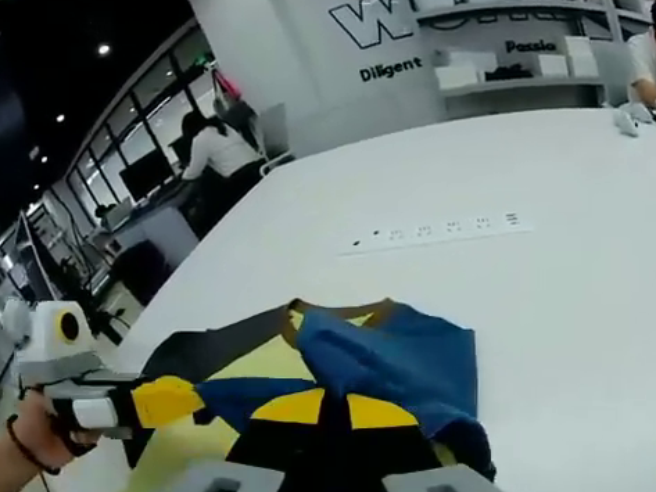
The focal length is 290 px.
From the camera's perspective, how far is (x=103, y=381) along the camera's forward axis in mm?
160

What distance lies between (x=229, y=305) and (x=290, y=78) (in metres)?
2.263

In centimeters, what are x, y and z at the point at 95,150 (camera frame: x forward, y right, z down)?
(387.3, -424.5, -181.2)

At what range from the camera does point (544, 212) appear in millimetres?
317

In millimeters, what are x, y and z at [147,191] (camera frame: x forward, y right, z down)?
(2393, -1726, -538)

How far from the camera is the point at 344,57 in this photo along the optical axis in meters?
2.118

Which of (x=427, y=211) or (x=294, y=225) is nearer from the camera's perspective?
(x=427, y=211)

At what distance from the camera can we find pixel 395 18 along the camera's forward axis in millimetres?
1808

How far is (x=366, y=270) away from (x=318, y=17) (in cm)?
253.1

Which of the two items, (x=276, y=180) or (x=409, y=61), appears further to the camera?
(x=409, y=61)

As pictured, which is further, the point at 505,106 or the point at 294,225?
the point at 505,106

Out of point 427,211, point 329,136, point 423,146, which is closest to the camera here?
point 427,211

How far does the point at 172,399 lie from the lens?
14.1 cm

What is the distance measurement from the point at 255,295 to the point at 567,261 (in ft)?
1.372

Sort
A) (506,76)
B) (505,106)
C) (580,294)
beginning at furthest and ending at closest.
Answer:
(505,106), (506,76), (580,294)

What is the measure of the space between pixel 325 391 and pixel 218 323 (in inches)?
13.44

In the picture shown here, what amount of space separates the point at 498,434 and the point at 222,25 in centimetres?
291.5

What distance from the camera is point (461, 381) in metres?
0.194

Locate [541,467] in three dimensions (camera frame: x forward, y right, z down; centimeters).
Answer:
(11.4, 14.6, 14.9)

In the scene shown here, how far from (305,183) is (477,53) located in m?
1.803

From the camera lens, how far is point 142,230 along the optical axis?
209.2 cm

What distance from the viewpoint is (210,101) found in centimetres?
312.2

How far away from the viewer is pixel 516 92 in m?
1.747
